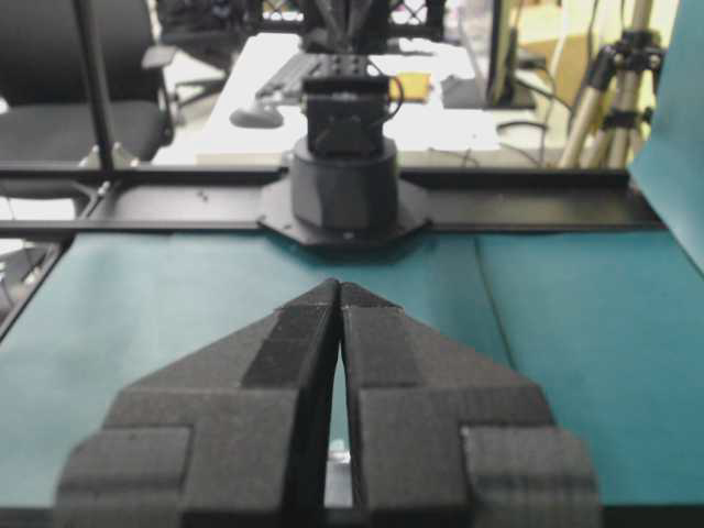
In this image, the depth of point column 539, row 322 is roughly 0.578 m.
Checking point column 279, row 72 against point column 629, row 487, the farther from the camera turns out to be point column 279, row 72.
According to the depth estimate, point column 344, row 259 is 0.657 m from the camera.
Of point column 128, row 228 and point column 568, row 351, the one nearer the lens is point column 568, row 351.
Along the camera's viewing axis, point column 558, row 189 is 0.789 m out.
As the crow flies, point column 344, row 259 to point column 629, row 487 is 0.316 m.
